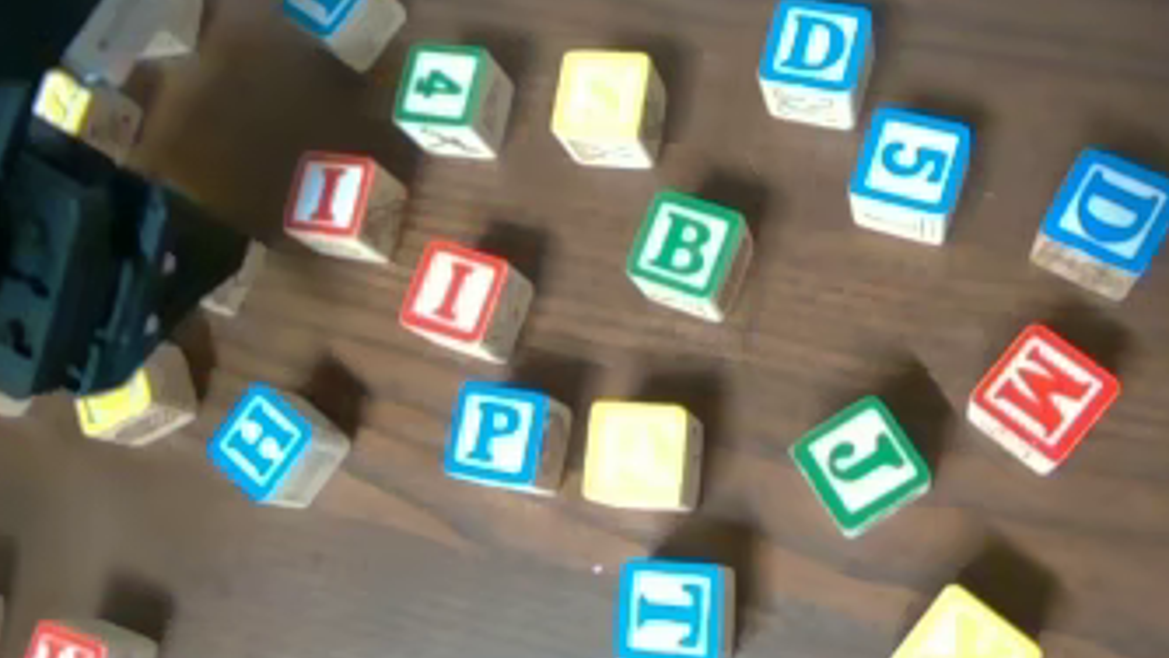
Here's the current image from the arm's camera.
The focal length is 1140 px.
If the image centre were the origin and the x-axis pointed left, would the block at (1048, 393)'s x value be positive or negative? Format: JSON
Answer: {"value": "negative"}
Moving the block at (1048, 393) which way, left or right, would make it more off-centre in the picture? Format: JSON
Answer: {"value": "right"}
